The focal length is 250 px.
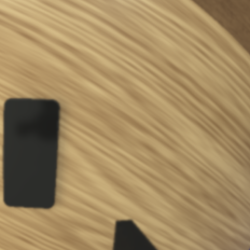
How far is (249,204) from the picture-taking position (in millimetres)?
413

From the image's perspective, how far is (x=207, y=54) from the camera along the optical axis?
0.358 meters

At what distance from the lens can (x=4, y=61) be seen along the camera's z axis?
0.923 ft

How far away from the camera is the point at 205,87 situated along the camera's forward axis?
0.361m

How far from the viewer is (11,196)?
28.9 centimetres

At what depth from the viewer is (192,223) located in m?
0.381

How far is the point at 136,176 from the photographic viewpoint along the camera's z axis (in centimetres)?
34.3

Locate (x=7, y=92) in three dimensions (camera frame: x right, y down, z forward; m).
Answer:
(-0.140, -0.045, 0.285)

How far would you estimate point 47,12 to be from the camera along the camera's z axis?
0.291 metres

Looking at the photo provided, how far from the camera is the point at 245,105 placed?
0.386 meters
